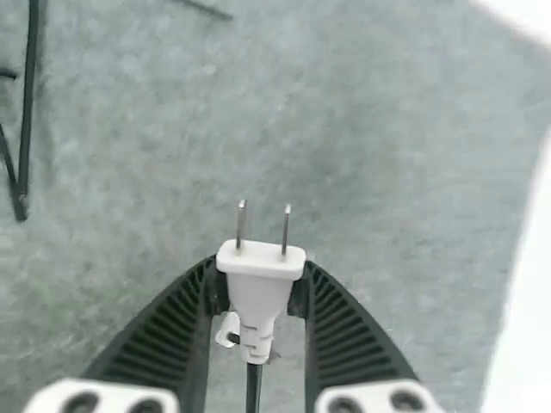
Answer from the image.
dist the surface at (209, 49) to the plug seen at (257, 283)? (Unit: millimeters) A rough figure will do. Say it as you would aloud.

two hundred eighteen millimetres

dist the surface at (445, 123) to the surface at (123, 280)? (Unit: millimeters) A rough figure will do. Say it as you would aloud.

three hundred sixteen millimetres

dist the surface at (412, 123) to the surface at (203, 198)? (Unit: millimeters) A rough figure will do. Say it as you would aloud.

two hundred six millimetres

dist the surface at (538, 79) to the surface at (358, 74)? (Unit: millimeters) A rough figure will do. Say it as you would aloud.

two hundred forty millimetres

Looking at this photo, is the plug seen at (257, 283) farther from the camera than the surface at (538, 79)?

nope

